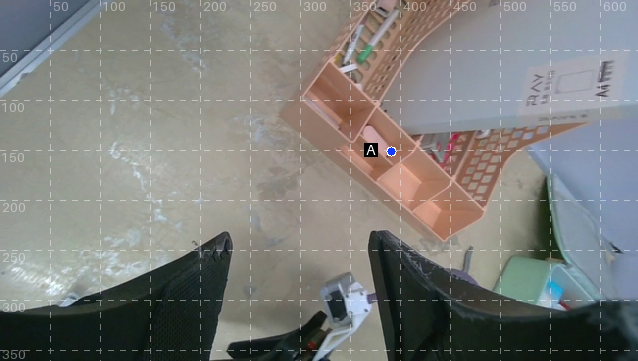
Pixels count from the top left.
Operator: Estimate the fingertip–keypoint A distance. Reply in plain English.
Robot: approx 34.7 centimetres
